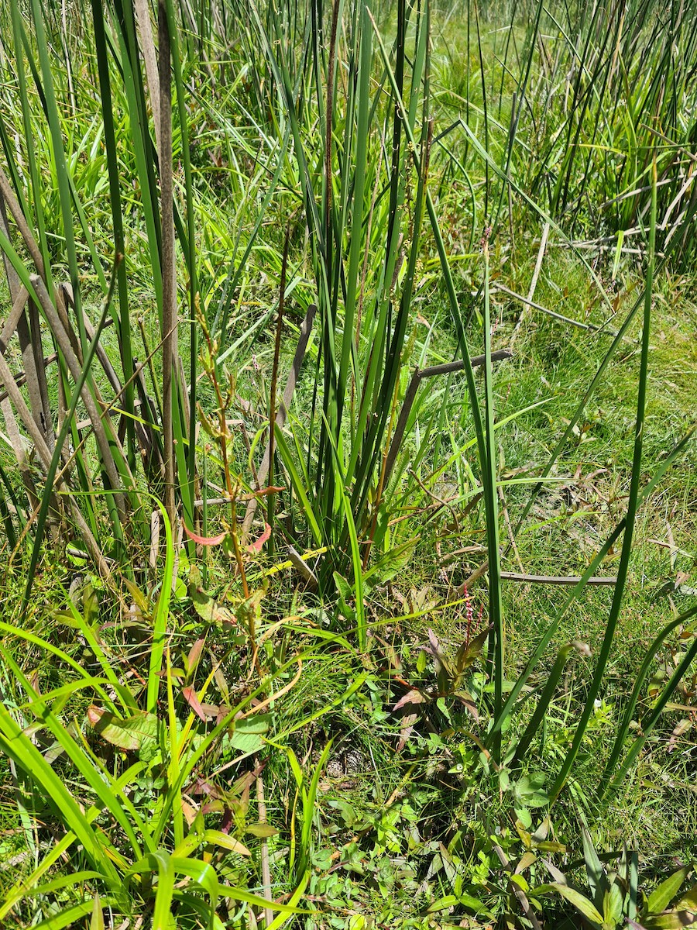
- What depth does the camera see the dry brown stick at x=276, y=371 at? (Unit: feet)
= 3.9
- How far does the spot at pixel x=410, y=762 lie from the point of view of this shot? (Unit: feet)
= 4.4
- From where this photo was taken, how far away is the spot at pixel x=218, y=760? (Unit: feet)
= 4.2
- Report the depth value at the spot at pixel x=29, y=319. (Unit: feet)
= 4.3
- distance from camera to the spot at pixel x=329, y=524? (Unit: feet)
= 4.9
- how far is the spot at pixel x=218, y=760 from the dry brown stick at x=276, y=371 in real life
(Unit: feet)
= 2.0
